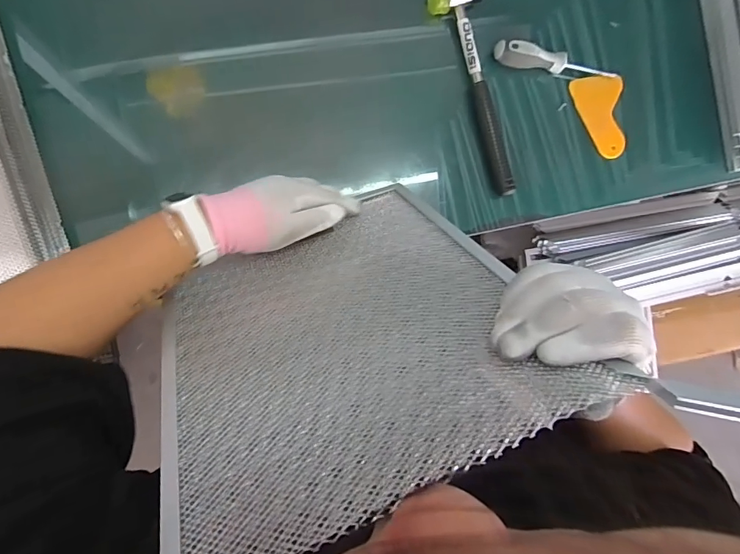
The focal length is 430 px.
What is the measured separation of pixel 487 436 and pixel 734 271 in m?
0.833

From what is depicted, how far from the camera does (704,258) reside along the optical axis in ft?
2.700

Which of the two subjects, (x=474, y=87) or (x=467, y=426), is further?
(x=474, y=87)

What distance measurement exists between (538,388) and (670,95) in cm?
59.4

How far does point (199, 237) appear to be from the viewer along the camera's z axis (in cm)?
35.6

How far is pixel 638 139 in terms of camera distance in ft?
2.311

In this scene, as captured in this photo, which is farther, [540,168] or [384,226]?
[540,168]

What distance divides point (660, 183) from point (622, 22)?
24.4cm

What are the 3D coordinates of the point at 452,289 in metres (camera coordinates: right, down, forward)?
(0.063, 0.011, 0.343)

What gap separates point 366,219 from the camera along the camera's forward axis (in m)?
0.459

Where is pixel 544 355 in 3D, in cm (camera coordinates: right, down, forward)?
(10.0, 4.6, 25.7)

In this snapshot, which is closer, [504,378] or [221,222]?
[504,378]

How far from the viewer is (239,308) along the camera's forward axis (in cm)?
36.6

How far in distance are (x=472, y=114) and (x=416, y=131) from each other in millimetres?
705

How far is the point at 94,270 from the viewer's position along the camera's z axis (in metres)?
0.328

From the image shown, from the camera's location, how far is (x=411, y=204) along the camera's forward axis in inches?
18.37

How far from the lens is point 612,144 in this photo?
57.6 cm

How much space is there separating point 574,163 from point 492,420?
0.756 m

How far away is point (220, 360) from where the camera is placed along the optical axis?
1.061 feet

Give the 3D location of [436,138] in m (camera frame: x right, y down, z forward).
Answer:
(0.175, -0.374, 1.202)

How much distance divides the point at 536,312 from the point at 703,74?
0.552m

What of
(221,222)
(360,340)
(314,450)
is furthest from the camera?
(221,222)

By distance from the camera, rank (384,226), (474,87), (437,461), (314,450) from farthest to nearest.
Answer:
(474,87) > (384,226) > (314,450) > (437,461)
